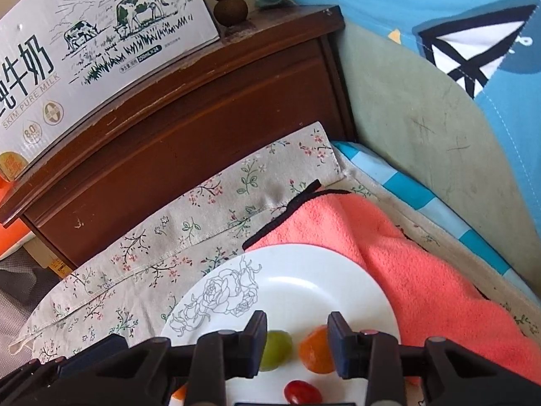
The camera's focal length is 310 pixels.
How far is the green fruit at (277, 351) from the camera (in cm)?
21.7
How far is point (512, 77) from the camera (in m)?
0.13
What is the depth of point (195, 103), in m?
0.30
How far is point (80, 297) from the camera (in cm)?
34.2
